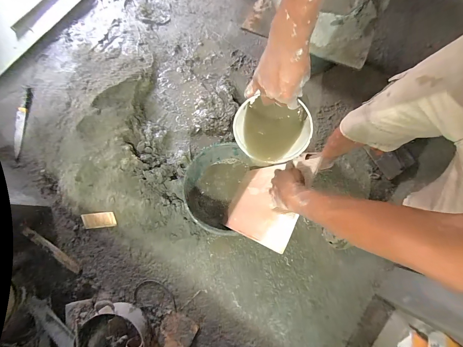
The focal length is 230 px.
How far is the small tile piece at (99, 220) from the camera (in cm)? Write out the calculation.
Edges: (82, 222), (115, 218)
Physical span across the line of sight ≈ 15.7 cm
Span in the image = sqrt((115 - 82)^2 + (222 - 218)^2) = 33 px
Distance = focal length * physical span / span in the image = 230 * 15.7 / 33 = 109.4 cm
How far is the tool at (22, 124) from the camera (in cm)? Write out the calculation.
Edges: (31, 87), (15, 160)
Physical span across the line of sight ≈ 38.2 cm
Span in the image = sqrt((31 - 15)^2 + (160 - 87)^2) = 75 px
Distance = focal length * physical span / span in the image = 230 * 38.2 / 75 = 117.1 cm
